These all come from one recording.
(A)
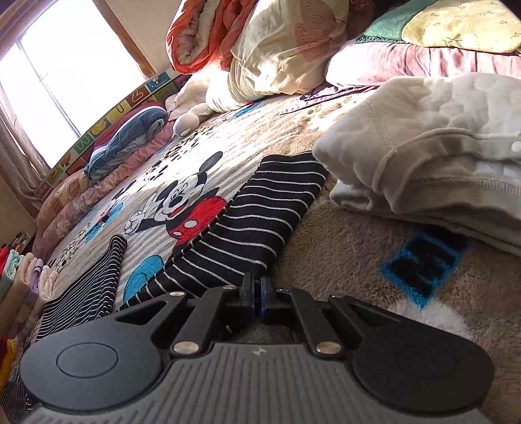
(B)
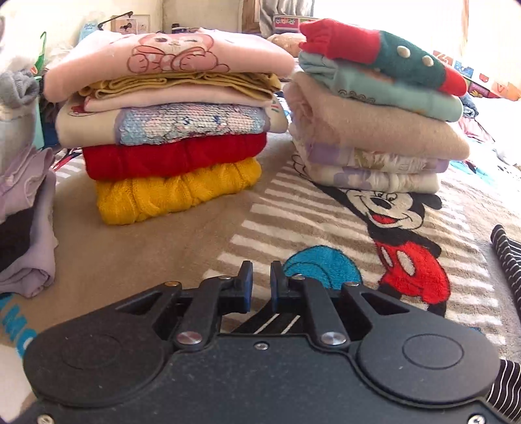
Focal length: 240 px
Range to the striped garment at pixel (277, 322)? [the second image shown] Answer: 0.154 metres
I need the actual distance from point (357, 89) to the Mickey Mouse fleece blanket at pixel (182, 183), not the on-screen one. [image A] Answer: 0.345 metres
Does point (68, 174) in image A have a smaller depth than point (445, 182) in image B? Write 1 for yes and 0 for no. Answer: 0
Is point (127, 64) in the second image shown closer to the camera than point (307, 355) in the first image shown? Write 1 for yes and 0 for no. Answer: 0
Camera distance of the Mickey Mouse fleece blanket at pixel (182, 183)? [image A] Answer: 0.423 metres
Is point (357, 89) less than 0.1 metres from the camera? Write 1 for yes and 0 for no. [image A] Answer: 0
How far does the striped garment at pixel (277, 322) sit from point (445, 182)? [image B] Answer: 0.392 metres
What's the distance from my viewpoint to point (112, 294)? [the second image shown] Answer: 0.157 metres
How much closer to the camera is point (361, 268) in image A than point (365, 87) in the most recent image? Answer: 0.081 metres
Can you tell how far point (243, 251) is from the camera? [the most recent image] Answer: 0.208 metres
